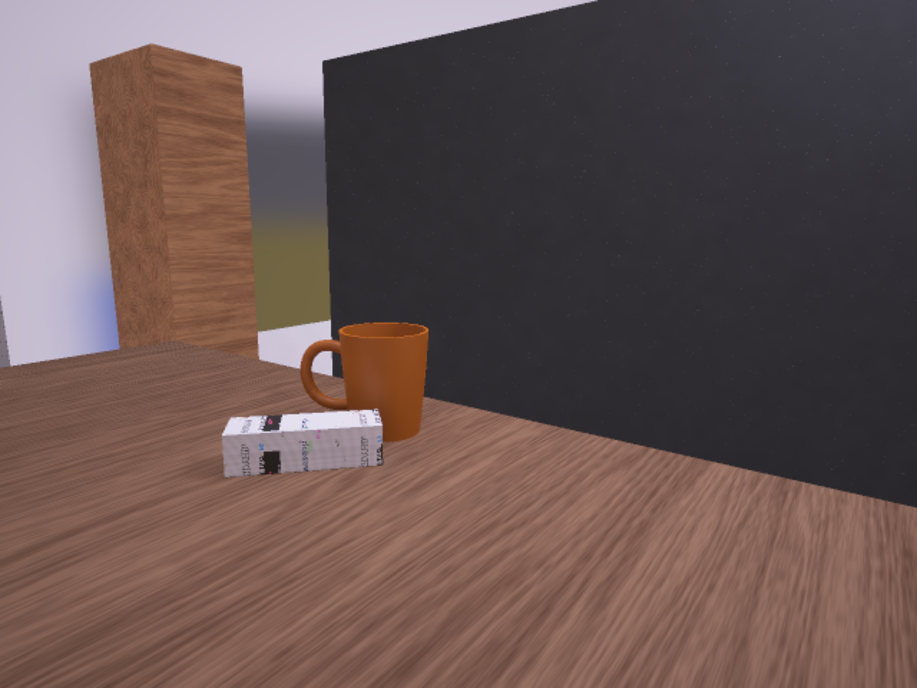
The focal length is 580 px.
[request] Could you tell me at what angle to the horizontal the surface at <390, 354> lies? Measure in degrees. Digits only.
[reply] 86
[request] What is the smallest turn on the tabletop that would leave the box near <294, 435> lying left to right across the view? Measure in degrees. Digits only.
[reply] 13
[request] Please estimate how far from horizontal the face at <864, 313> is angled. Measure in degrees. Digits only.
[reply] 90
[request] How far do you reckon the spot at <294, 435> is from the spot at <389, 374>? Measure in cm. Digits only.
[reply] 9
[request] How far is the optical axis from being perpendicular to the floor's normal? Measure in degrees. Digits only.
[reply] 12
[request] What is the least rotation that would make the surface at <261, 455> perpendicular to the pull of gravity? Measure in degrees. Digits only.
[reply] 90
